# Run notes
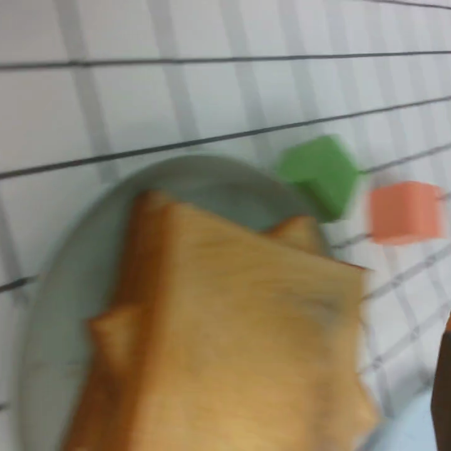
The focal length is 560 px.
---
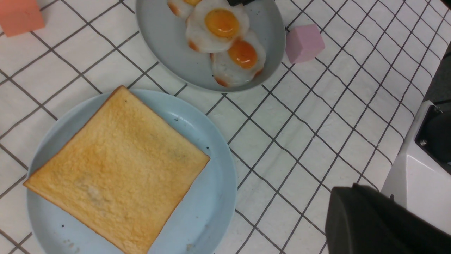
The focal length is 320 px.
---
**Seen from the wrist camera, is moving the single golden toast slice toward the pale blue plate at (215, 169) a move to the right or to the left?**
right

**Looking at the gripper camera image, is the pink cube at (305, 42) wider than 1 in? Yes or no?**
yes

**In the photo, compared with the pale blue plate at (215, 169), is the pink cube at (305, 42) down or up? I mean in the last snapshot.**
up

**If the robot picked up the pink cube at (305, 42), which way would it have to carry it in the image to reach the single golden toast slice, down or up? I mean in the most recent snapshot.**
down

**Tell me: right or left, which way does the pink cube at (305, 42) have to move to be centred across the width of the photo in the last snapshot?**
left

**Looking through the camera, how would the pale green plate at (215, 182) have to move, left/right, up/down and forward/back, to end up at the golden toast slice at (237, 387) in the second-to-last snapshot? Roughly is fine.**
right 1 in; down 4 in; back 3 in

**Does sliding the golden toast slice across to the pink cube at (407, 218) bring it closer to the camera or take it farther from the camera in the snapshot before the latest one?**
farther

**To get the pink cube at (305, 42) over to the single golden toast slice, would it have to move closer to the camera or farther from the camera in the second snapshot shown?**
closer

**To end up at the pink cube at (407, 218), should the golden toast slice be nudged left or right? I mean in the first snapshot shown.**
right

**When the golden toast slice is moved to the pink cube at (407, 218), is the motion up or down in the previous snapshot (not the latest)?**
up

